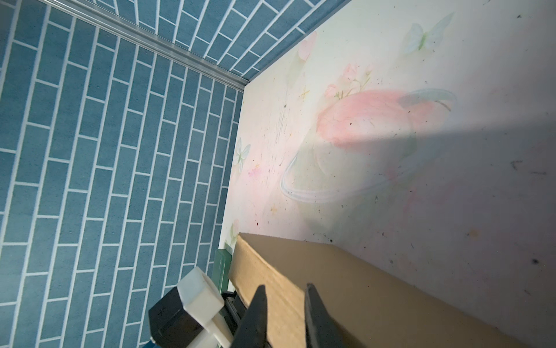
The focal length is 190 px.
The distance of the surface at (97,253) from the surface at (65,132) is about 29 cm.
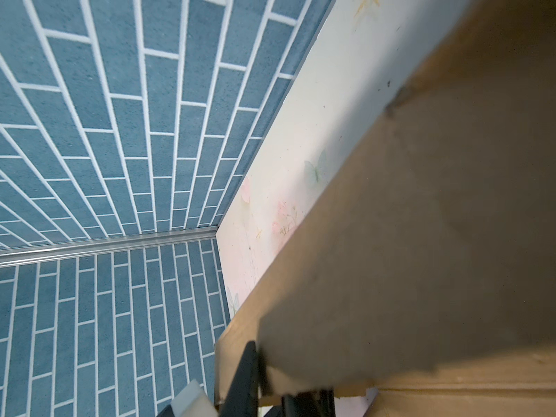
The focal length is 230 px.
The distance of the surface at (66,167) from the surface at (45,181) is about 6 cm.
